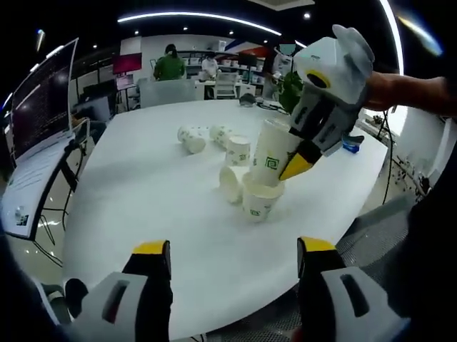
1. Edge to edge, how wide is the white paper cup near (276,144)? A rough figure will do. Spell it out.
Five centimetres
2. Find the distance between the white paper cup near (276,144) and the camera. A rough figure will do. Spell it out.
Eighteen centimetres
